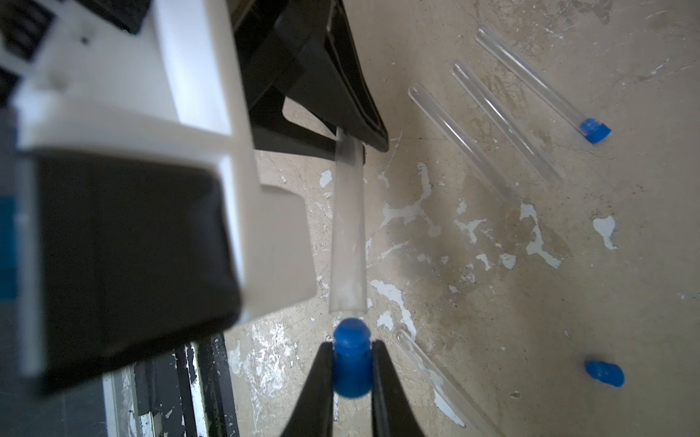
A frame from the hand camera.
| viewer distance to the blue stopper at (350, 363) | 0.08 metres |
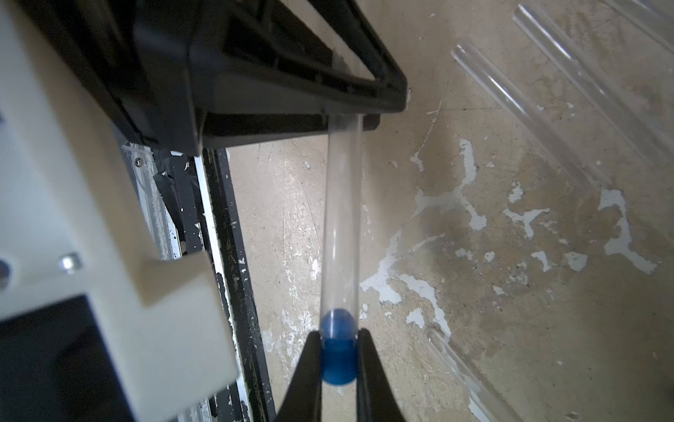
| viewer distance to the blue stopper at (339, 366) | 0.08 metres |
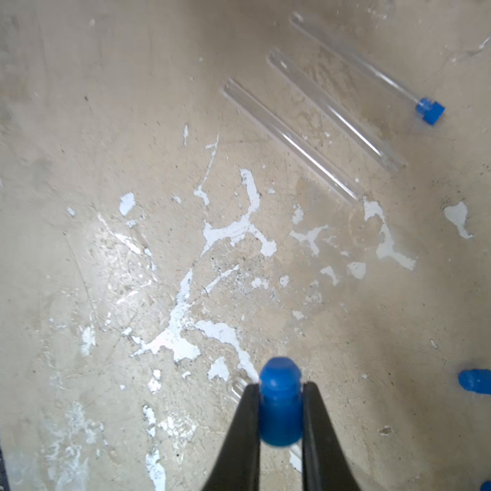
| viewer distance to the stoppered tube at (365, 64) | 0.25 metres |
